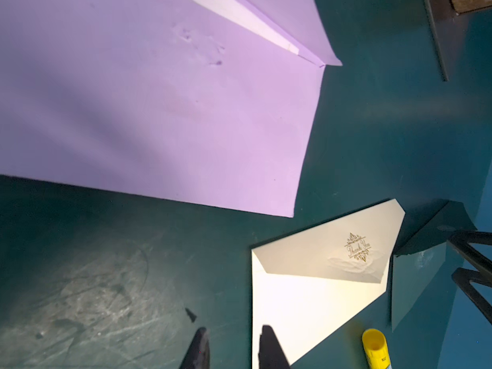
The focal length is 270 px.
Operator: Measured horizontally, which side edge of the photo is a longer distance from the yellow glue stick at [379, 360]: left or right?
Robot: left
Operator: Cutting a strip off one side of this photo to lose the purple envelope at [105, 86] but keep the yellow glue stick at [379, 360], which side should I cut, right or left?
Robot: left
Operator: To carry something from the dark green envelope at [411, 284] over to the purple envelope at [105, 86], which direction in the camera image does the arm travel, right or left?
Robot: left
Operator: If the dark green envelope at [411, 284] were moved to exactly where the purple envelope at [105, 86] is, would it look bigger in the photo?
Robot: yes
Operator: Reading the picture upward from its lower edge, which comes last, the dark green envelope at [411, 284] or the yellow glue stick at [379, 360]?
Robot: the dark green envelope
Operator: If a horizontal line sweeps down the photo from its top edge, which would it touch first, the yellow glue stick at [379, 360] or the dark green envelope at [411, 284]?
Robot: the dark green envelope
